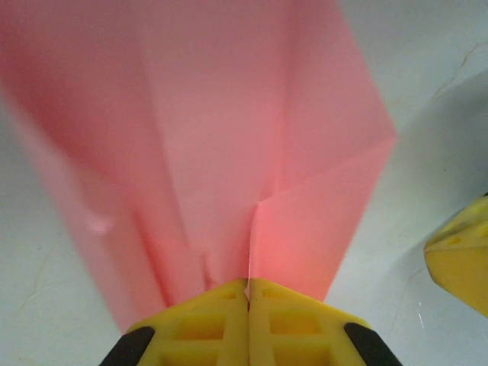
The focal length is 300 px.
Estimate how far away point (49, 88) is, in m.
0.118
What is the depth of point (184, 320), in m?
0.069
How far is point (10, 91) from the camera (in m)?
0.116
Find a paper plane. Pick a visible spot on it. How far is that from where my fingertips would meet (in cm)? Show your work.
Where the fingertips would meet: at (249, 294), depth ≈ 9.4 cm
Paper plane: at (229, 137), depth ≈ 12.8 cm
Forward = object depth - fingertip depth = 12.8 - 9.4 = 3.4 cm
Right of the fingertips ≈ -0.8 cm
Down from the fingertips ≈ -5.4 cm
Distance = √(forward² + right² + down²) = √(3.4² + (-0.8)² + (-5.4)²) = 6.4 cm
